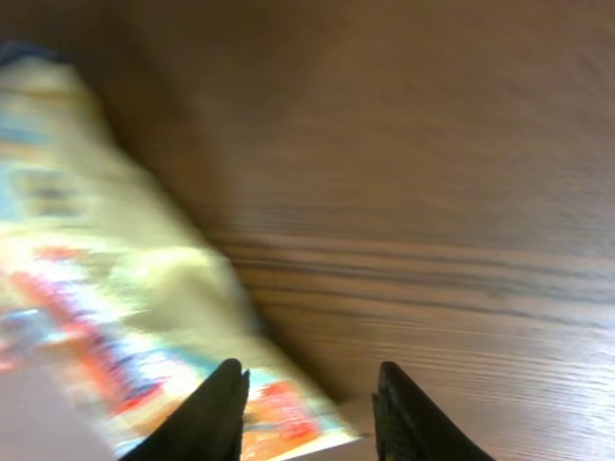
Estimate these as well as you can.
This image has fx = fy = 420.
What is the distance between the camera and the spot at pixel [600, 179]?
137 millimeters
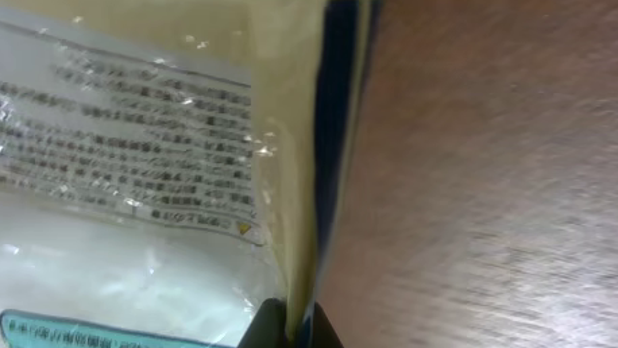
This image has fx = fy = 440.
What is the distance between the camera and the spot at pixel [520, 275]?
123 millimeters
